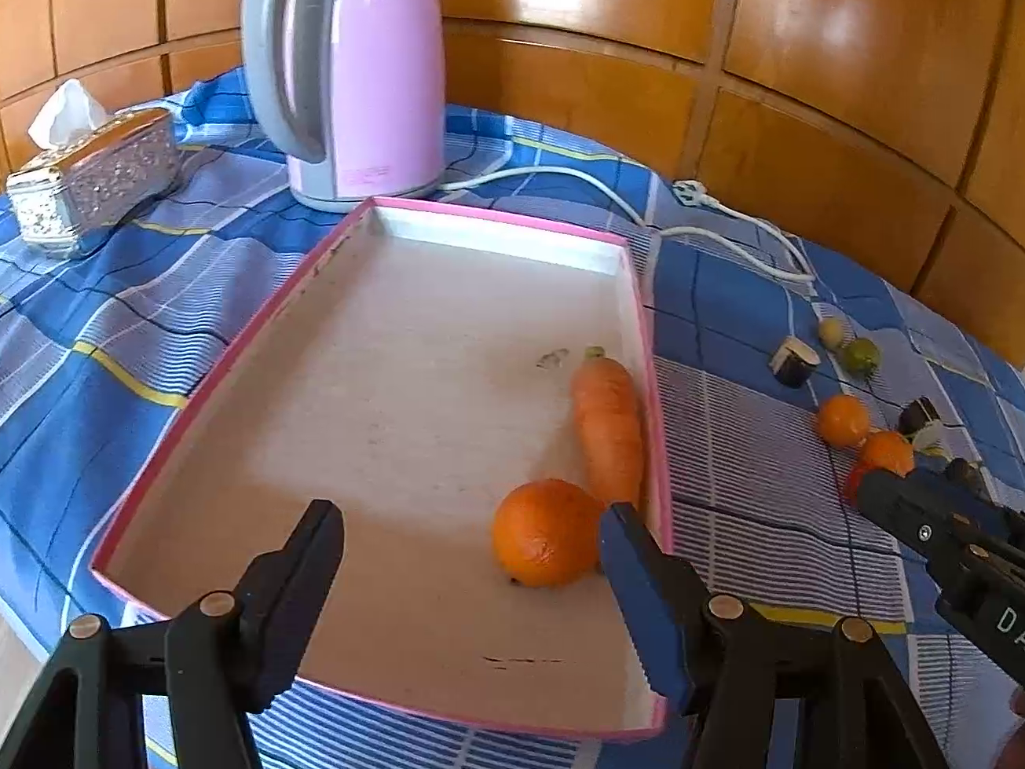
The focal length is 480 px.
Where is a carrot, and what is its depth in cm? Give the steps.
Location: (608, 430)
Opposite edges: (574, 432), (644, 427)
Size in pixels = sqrt((644 - 574)^2 + (432 - 427)^2) = 70 px
Actual size ≈ 2.9 cm
Distance = focal length * actual size / size in pixels = 480 * 2.9 / 70 = 19.9 cm
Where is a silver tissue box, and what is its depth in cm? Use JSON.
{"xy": [93, 183], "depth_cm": 31.0}
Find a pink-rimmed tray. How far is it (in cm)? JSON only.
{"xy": [659, 462], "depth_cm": 17.3}
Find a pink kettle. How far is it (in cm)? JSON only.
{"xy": [356, 69], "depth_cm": 29.2}
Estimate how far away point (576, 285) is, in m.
0.31
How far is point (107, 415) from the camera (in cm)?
19.7
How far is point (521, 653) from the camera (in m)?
0.14
